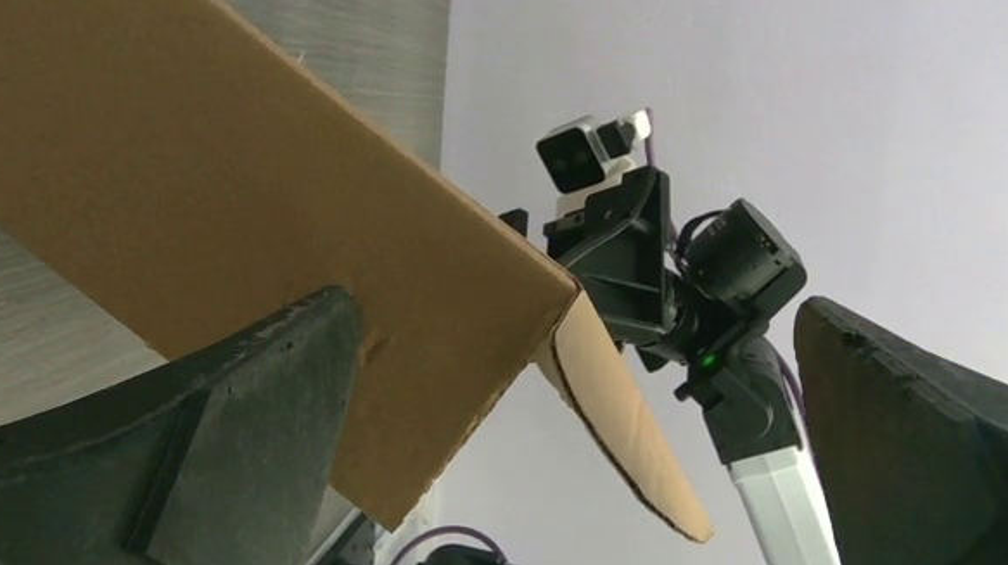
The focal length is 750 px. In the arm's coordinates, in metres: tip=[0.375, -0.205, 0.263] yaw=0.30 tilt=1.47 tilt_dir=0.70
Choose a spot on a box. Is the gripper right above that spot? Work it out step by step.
Box: at (113, 104)
Spot straight below the gripper: left of the image
Error right in the image ≈ 0.002 m
Error up in the image ≈ 0.037 m
Image right, in the arm's axes = (cos(yaw), sin(yaw)) = (cos(0.30), sin(0.30)) = (0.955, 0.296)
Image up, in the arm's axes = (-sin(yaw), cos(yaw)) = (-0.296, 0.955)
Move = error right × image right + error up × image up = 0.002 × (0.955, 0.296) + 0.037 × (-0.296, 0.955) = (-0.009, 0.036) m
New position = tip + move = (0.375, -0.205) + (-0.009, 0.036) = (0.366, -0.169) m
Distance to move = √((-0.009)² + 0.036²) = 0.037 m
Lined up (within 0.02 m)? 0.037 ≥ 0.02, so no
